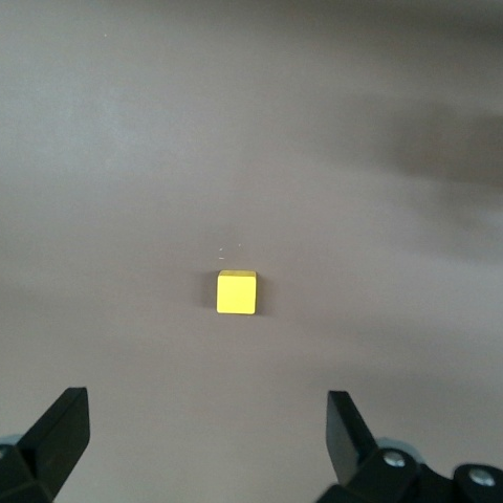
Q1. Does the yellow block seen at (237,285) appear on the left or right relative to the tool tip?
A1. right

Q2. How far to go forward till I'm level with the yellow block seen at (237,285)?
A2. 36.1 centimeters

